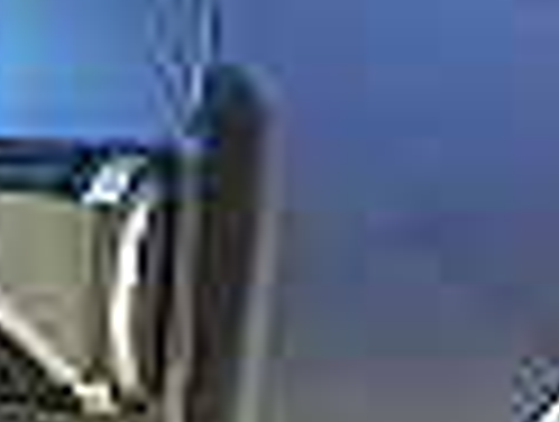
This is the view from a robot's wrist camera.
The surface at column 22, row 114 is at a depth of 45 cm.
The segment joining the surface at column 187, row 353 and the surface at column 22, row 114 has a length of 18 cm.
The depth of the surface at column 389, row 59 is 39 cm.
Measured in 3D, the distance from the surface at column 169, row 261 to the surface at column 306, row 353 is 7 cm.
The distance from the surface at column 123, row 123 to the surface at column 545, row 197 is 20 cm.
The distance between the lens and the surface at column 306, row 353 is 37 cm.
Measured from the camera, the surface at column 123, row 123 is 43 cm away.
